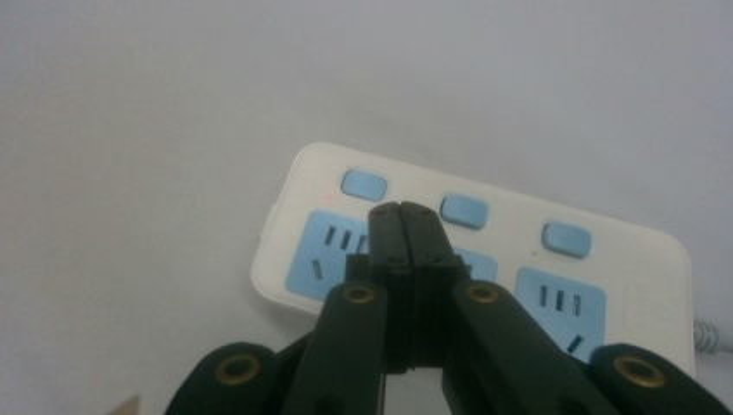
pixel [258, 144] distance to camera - 19.7cm
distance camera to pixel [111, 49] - 21.6cm
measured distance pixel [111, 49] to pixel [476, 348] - 25.4cm
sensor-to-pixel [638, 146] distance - 20.3cm
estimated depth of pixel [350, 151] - 16.4cm
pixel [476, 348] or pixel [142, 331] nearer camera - pixel [476, 348]
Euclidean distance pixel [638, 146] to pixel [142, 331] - 26.4cm
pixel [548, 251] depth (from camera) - 14.8cm
